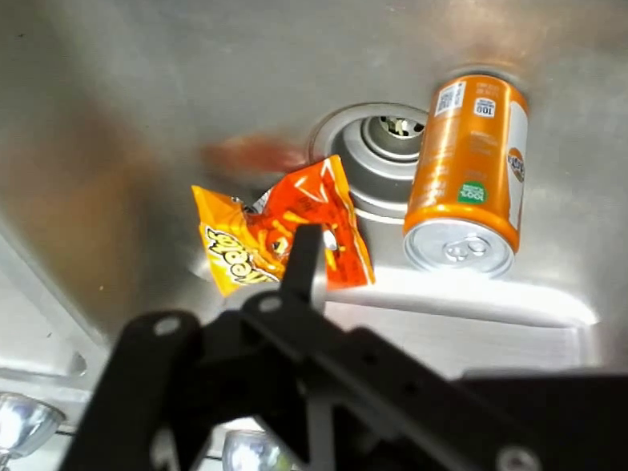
(1) Could you tell me the width of the can at (464, 155)? Give it in inches. Digits only.
Solution: 2.2
(2) Give me the range from the camera to the can at (464, 155). Give it in inches. Digits only.
Solution: 11.4
(3) how long is the can at (464, 155) actually, not in the image
Give it in inches. Digits only.
Solution: 4.3
